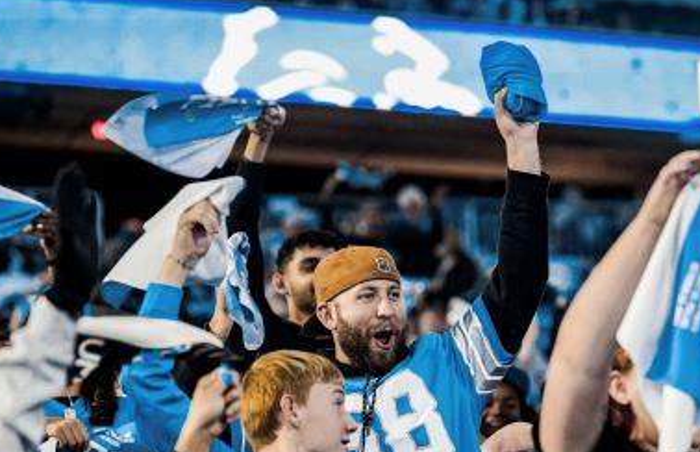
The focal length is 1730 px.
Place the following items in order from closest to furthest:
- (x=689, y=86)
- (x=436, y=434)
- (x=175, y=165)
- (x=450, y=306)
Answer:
1. (x=436, y=434)
2. (x=175, y=165)
3. (x=689, y=86)
4. (x=450, y=306)

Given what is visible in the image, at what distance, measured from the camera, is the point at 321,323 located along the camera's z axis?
523 centimetres

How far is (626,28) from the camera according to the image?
26.0 metres

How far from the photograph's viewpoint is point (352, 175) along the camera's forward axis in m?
18.6

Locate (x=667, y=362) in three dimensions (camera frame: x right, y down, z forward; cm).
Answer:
(66, 28, 356)

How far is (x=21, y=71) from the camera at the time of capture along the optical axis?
889cm

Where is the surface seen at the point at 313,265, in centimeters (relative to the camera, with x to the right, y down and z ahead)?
(-12, 13, 567)

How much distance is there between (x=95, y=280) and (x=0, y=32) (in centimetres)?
518

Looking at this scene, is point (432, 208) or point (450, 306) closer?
point (450, 306)

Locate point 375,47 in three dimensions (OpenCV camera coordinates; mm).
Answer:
(120, -850, 8267)

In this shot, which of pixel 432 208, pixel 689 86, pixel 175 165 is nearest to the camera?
pixel 175 165

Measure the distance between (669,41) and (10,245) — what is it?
6712mm

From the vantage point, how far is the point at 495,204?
1703 cm

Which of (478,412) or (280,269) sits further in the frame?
(280,269)

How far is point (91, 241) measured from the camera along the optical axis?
3883 mm

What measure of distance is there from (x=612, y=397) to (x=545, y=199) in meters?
1.30

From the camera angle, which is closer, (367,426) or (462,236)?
(367,426)

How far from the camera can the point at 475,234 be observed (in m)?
16.7

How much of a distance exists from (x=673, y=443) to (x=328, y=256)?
202 centimetres

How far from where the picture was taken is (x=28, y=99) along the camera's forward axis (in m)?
22.9

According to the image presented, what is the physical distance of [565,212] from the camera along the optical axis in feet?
57.0

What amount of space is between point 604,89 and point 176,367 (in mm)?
4915

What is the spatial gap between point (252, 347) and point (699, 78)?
160 inches
